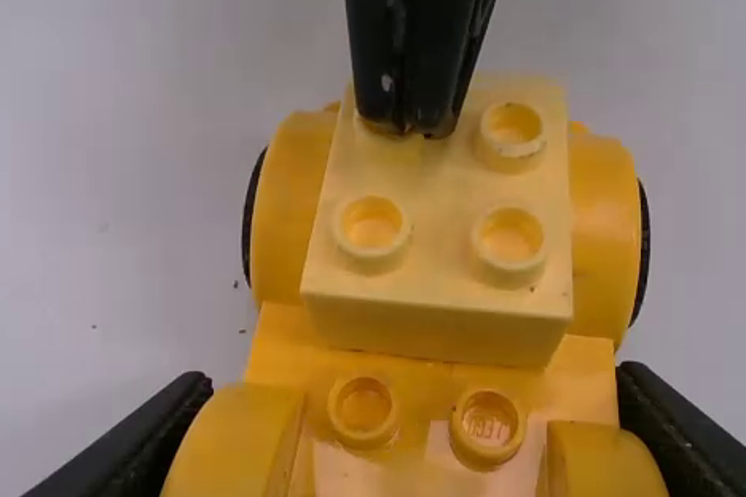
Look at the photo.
Q1. How far does the paler yellow studded block seen at (440, 276) sit from the gripper fingertips?
A. 6.5cm
B. 3.3cm
A1. B

